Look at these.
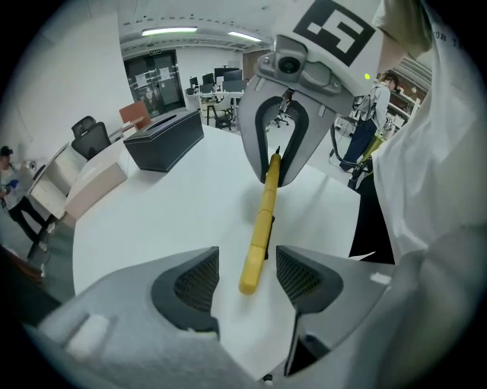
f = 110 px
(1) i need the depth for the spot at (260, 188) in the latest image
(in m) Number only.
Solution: 0.208
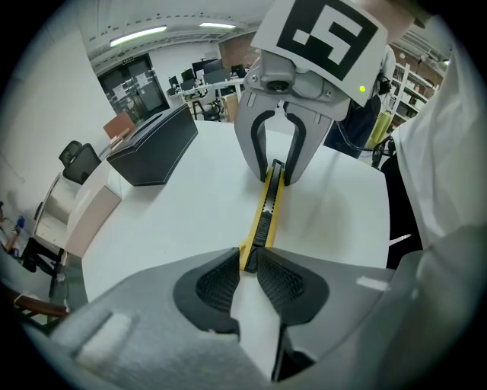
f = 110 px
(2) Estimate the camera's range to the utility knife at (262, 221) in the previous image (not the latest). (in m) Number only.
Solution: 0.089
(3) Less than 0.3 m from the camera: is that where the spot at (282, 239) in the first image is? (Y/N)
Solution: Y
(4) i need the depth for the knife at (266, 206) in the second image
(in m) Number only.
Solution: 0.144
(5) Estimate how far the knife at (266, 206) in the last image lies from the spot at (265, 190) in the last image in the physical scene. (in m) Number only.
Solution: 0.022
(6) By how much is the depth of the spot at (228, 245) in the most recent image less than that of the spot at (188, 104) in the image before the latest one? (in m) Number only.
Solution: 3.343
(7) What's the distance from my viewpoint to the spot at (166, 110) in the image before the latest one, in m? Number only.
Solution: 3.257
